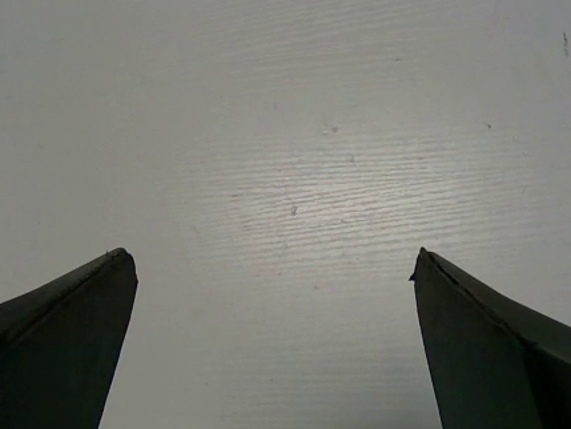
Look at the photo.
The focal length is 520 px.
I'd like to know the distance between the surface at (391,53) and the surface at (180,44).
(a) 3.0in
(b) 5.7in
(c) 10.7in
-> (b)
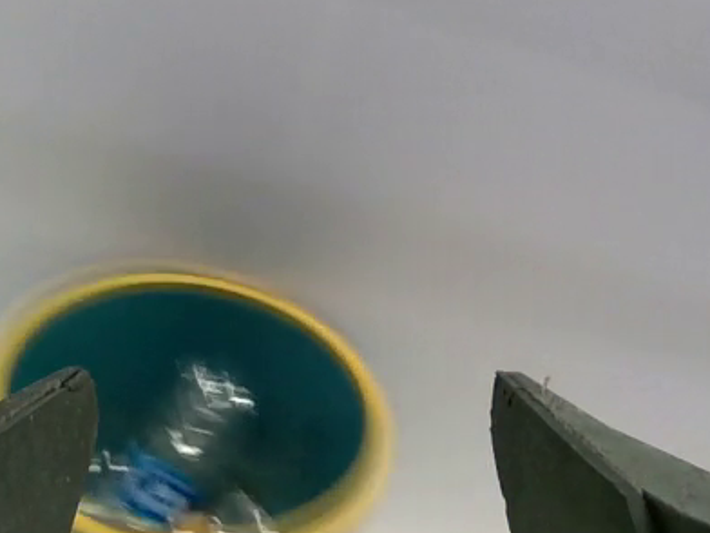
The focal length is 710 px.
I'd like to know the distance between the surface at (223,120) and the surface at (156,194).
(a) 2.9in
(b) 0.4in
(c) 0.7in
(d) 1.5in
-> (a)
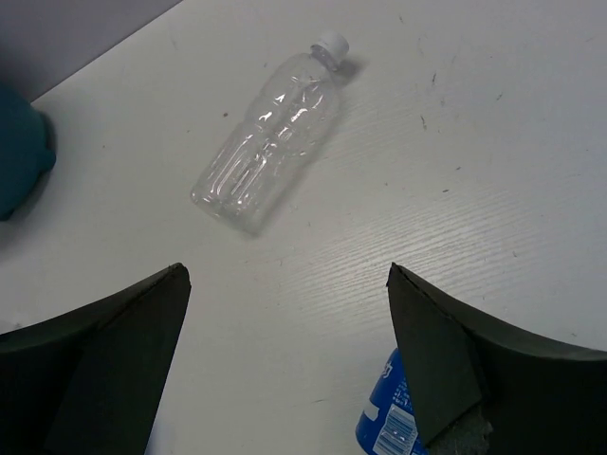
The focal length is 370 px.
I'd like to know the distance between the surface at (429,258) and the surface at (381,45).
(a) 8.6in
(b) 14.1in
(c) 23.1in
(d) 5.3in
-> (a)
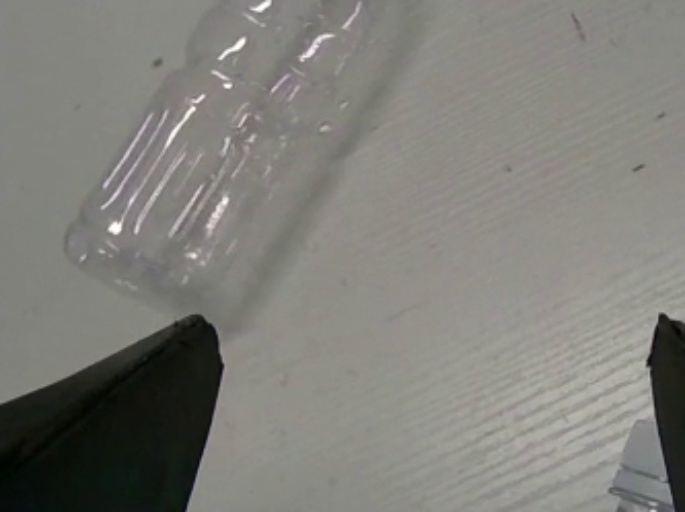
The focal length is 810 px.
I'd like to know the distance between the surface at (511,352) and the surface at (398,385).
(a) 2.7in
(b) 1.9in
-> (b)
